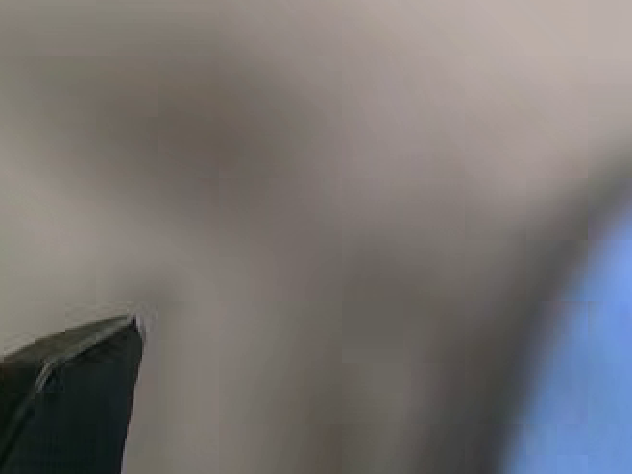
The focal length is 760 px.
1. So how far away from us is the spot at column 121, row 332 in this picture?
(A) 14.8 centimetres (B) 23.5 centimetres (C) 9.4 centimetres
C
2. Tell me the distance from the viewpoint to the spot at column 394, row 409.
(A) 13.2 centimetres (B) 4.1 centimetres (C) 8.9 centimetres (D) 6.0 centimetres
A
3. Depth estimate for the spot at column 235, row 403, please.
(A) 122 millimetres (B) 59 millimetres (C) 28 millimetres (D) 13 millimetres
A
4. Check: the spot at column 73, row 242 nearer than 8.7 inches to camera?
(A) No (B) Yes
B
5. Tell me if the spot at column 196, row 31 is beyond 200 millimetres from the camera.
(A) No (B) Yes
A
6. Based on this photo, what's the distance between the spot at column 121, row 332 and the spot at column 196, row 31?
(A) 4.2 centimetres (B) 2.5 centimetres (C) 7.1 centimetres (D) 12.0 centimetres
C
